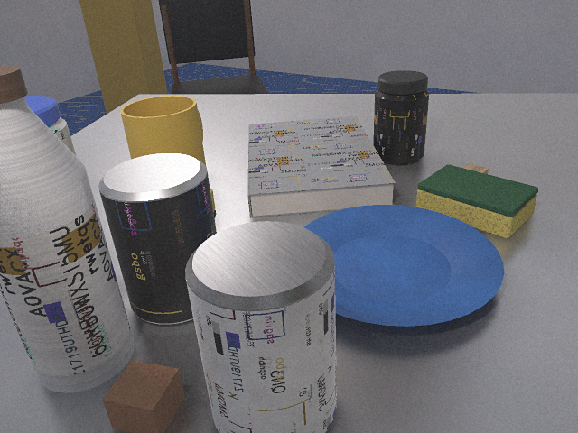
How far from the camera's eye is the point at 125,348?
334 mm

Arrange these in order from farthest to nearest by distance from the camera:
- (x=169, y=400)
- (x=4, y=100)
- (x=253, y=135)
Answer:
(x=253, y=135)
(x=169, y=400)
(x=4, y=100)

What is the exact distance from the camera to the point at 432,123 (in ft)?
2.359

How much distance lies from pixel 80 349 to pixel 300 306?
0.162 meters

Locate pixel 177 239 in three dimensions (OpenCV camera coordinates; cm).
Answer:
(-7.5, 1.5, 33.3)

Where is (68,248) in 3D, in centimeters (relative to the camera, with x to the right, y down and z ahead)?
(-12.3, 1.8, 27.6)

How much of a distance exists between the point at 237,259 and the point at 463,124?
21.96 inches

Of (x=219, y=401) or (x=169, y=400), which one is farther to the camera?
(x=169, y=400)

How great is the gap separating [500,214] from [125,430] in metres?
0.342

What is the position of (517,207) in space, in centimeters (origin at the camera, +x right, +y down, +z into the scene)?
(20.1, -0.8, 43.5)

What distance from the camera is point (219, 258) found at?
0.245m

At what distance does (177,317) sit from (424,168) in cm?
35.3

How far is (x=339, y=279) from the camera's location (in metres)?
0.400

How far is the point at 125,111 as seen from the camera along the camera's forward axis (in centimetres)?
52.2

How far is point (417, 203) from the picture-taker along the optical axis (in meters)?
0.494

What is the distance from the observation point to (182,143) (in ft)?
1.675

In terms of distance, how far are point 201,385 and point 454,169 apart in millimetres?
336

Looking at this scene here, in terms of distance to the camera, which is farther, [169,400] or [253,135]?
[253,135]

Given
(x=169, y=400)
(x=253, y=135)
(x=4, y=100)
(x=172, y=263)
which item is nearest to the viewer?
(x=4, y=100)

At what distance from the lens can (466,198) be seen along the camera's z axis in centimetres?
45.4

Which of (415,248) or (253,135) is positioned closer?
(415,248)

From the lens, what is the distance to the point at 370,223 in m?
0.463

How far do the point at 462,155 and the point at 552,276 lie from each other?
250 mm
